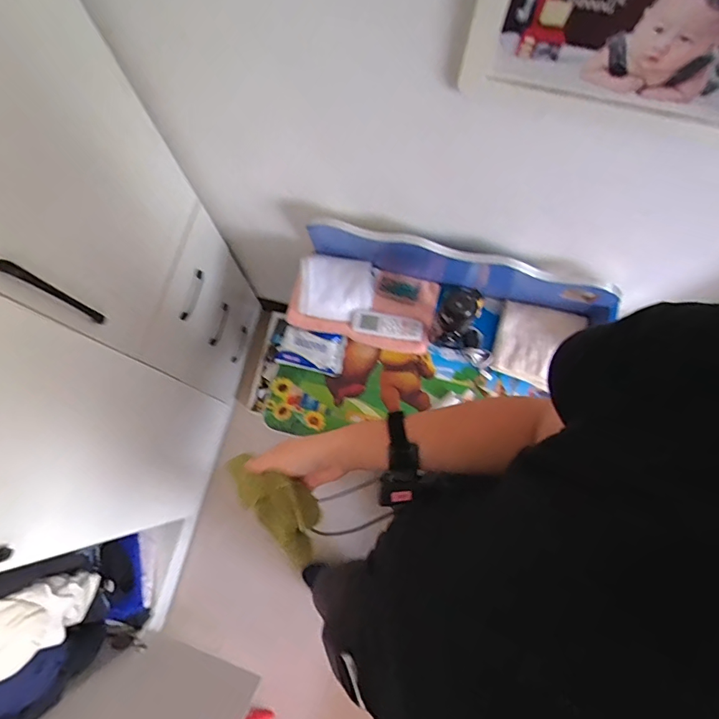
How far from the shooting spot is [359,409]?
1.03 m

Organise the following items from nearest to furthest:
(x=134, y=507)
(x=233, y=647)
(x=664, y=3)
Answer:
(x=664, y=3)
(x=134, y=507)
(x=233, y=647)

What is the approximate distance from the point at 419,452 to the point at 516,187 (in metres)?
0.48

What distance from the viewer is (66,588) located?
92.9 cm

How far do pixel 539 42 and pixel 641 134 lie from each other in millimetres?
183

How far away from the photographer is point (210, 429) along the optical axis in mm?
1363

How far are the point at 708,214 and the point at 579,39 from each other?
0.39m

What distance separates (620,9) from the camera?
43.7 centimetres

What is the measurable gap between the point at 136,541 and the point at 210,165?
39.95 inches

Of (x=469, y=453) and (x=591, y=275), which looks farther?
(x=591, y=275)

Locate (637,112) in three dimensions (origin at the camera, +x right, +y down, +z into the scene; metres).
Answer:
(0.328, -0.292, 0.543)

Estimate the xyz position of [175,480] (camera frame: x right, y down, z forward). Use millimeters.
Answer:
(-516, 338, 1289)

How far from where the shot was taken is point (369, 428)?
56.6 centimetres

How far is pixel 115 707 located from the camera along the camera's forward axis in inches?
40.92

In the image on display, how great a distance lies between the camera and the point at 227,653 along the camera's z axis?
1.39 m

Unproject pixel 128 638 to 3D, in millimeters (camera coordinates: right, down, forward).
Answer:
(-637, 767, 1263)

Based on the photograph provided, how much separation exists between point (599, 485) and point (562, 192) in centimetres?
49.7

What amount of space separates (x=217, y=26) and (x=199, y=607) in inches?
57.65

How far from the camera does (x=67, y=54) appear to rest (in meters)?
0.58

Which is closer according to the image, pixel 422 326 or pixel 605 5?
pixel 605 5

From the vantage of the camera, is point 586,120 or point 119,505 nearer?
point 586,120

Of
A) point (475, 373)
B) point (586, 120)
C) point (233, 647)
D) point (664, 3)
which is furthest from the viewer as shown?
point (233, 647)

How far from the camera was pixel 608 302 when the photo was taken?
0.93m
